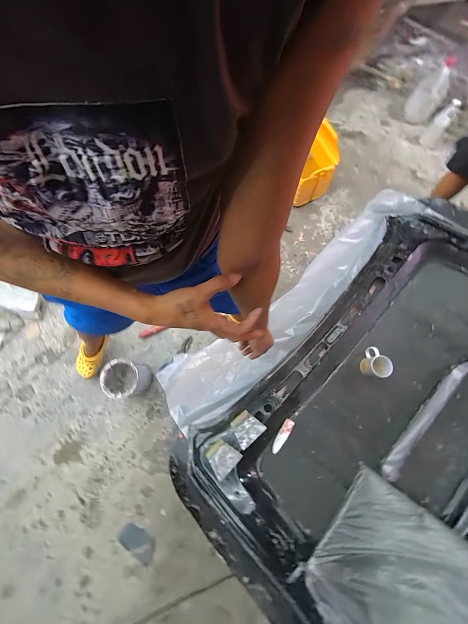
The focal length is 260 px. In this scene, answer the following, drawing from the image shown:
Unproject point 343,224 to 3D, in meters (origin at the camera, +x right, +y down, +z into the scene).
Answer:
(0.669, -0.535, 1.573)

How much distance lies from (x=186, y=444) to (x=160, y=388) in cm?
36.0

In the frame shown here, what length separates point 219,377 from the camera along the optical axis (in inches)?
43.52

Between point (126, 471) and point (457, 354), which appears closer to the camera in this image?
point (457, 354)

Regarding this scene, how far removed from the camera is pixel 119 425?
1.232m

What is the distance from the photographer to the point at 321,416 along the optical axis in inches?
39.25

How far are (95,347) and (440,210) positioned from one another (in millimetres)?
1723

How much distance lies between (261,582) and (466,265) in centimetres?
139.6

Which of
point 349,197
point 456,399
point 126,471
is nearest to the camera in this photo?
point 456,399

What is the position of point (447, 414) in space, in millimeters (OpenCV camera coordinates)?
(783, 376, 944)

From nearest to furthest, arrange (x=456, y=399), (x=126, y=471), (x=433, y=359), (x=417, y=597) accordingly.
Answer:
(x=417, y=597), (x=456, y=399), (x=433, y=359), (x=126, y=471)

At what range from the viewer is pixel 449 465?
34.36 inches

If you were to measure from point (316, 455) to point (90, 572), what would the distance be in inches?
41.76

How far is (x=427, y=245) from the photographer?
3.793 feet

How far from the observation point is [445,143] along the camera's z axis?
1705 millimetres

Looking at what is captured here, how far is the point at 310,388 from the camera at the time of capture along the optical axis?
40.29 inches

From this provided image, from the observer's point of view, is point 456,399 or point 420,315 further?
point 420,315

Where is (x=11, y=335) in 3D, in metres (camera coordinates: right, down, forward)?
(-1.164, 0.123, 1.350)

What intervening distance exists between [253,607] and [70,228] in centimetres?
163.0

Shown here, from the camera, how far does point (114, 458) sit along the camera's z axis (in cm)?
120.0

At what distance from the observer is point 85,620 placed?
3.331 ft

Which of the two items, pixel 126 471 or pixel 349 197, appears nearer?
pixel 126 471

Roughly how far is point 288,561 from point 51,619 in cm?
99.0
